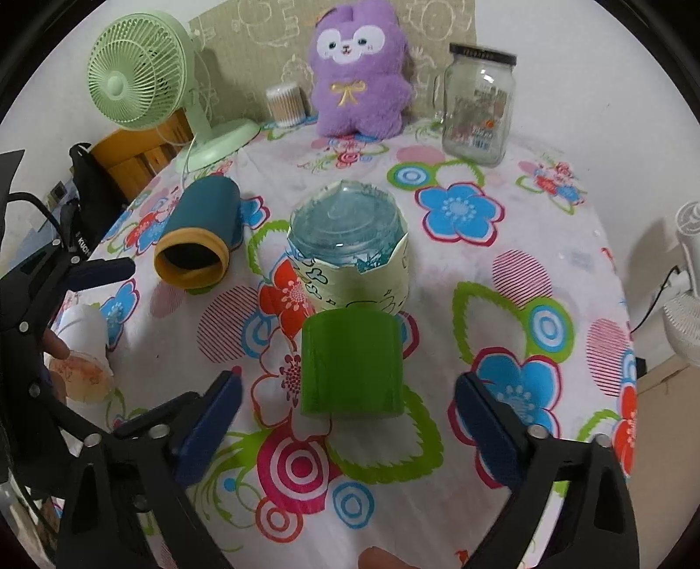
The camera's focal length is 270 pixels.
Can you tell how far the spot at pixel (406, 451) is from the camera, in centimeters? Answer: 12.6
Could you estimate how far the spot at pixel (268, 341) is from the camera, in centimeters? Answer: 17.3
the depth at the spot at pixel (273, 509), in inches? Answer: 4.5
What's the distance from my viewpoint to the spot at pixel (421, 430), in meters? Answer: 0.131
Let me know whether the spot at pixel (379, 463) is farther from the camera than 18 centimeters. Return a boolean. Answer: false
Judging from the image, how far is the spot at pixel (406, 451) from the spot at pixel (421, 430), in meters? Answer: 0.014
